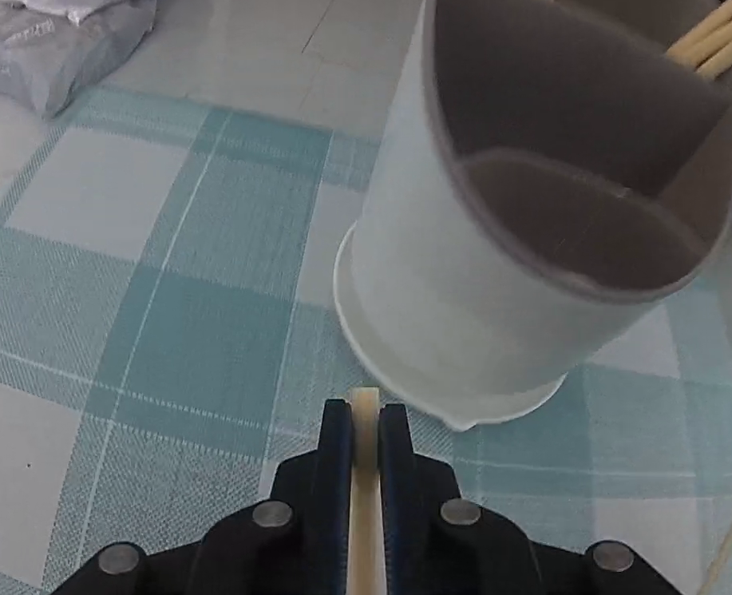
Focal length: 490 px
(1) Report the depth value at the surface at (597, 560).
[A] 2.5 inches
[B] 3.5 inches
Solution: A
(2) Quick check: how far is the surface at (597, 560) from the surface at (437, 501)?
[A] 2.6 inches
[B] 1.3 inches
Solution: B
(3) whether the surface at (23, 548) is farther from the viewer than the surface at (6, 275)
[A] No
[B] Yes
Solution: A
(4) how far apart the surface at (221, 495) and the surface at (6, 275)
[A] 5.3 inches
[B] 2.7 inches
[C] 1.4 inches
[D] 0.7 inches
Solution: A
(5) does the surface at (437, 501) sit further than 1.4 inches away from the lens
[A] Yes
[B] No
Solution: A
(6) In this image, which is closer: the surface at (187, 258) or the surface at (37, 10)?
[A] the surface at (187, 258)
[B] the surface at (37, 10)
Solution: A
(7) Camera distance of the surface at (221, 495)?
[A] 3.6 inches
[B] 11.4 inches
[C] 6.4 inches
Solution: C
